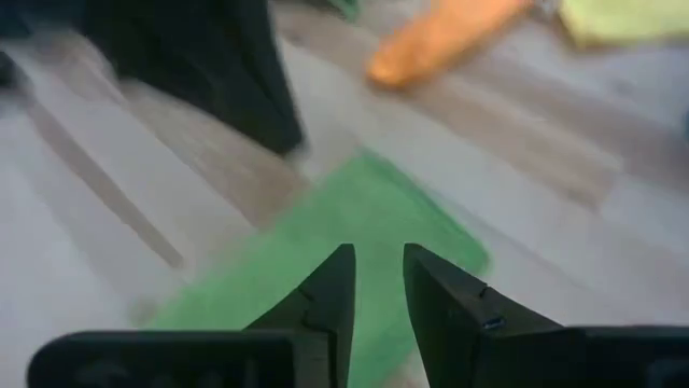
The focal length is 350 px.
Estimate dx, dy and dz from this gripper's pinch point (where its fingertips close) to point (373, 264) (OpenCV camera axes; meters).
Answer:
(0.006, 0.021, 0.093)

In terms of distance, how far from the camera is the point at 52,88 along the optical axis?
31.3 centimetres

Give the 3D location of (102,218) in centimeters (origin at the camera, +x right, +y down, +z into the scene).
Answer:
(-16.7, 1.6, 23.9)

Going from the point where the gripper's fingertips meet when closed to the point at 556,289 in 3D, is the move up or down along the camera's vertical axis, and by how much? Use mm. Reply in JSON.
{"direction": "down", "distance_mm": 31}

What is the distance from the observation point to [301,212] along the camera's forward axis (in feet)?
0.732

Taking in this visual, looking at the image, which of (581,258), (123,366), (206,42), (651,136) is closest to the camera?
(123,366)

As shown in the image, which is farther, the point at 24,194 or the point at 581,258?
the point at 24,194

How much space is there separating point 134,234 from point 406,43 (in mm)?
240

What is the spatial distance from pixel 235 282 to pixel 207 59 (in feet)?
0.422

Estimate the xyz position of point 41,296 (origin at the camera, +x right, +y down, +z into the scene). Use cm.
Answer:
(-18.9, 6.3, 21.6)

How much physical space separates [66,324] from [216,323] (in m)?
0.095

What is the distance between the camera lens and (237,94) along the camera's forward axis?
5.27 inches

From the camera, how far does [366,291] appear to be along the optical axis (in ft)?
0.641

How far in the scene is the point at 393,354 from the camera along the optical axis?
17.9 centimetres

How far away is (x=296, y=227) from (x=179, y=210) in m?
0.083

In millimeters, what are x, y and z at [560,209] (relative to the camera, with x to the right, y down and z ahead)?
(127, 8, 205)

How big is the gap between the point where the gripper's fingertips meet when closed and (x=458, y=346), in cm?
4.4

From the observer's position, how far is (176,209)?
0.235 metres

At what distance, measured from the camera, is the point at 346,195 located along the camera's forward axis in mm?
226

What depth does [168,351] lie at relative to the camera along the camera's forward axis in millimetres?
35

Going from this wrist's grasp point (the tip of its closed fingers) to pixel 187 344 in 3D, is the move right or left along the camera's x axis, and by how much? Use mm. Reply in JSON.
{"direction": "left", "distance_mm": 26}

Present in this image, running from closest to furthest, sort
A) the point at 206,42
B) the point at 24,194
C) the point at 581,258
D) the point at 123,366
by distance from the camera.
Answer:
the point at 123,366, the point at 206,42, the point at 581,258, the point at 24,194

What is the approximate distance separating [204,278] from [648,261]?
249 millimetres

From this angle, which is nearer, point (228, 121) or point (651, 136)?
point (228, 121)

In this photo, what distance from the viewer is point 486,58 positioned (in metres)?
0.269

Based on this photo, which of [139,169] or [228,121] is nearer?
[228,121]

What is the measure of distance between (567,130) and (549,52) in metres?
0.076
